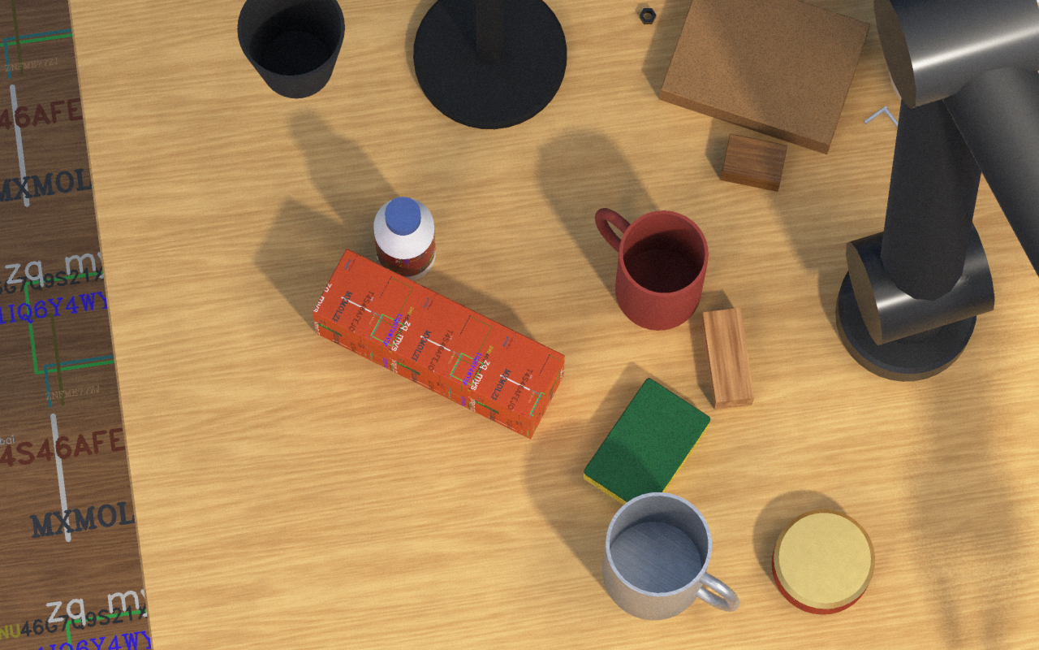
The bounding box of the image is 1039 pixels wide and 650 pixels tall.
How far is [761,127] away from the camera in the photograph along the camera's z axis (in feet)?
10.546

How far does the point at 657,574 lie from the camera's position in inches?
123.04

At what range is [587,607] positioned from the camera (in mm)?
3122

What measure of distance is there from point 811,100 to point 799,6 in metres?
0.087

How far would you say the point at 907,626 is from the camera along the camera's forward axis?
311.9cm

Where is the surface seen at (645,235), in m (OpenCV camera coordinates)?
(0.107, -0.076, 3.148)

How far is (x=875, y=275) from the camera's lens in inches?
119.01

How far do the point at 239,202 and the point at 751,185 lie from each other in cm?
44.4

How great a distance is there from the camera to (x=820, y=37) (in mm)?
3224

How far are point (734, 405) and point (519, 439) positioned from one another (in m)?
0.186

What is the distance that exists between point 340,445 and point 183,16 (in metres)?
0.412

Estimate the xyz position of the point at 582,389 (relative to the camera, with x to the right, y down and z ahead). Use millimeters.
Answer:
(54, 55, 3171)

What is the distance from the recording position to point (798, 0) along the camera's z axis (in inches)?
128.46

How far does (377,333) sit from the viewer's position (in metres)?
3.106

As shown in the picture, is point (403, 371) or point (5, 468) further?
point (5, 468)

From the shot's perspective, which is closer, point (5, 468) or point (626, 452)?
point (626, 452)

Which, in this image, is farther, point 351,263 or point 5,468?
point 5,468

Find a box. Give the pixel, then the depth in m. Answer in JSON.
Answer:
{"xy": [438, 344], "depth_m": 3.104}
